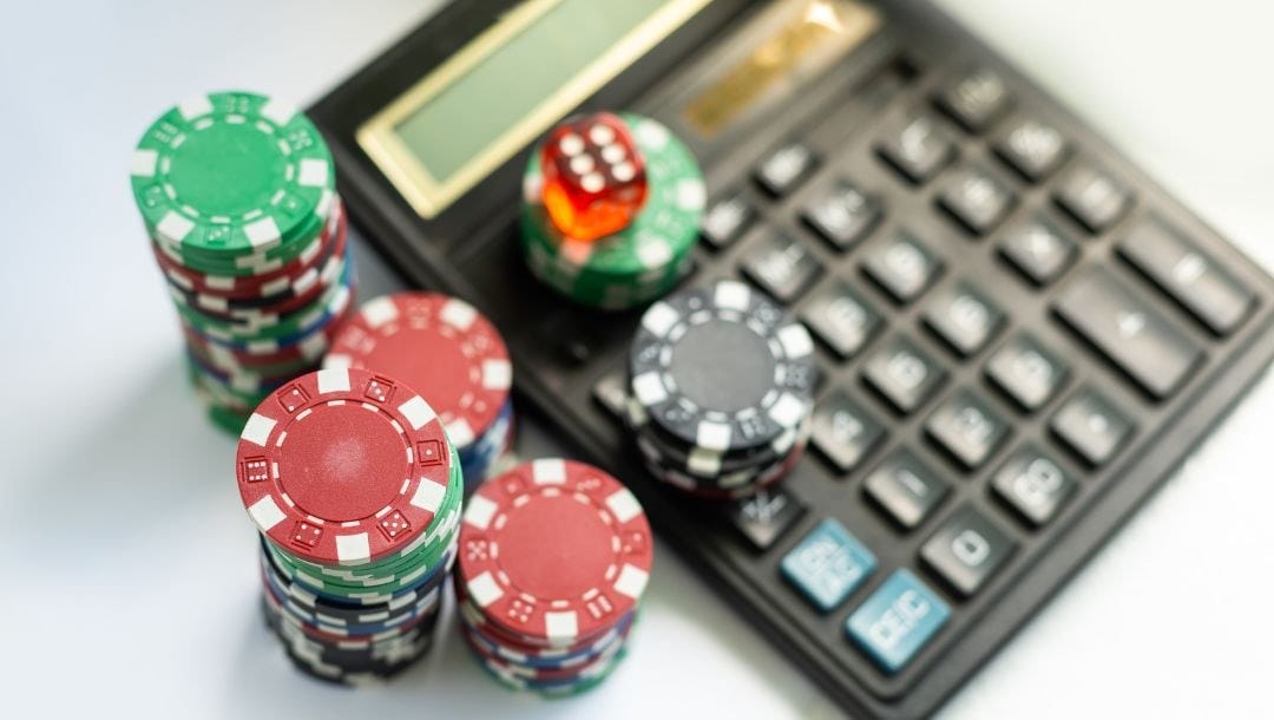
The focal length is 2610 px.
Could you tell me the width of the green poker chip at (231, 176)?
3.8 cm.
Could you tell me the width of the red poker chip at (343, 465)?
3.8 cm.
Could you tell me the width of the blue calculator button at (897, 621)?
1.8 cm.
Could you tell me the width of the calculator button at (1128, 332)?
1.4 cm.
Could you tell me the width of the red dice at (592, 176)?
2.1 cm.
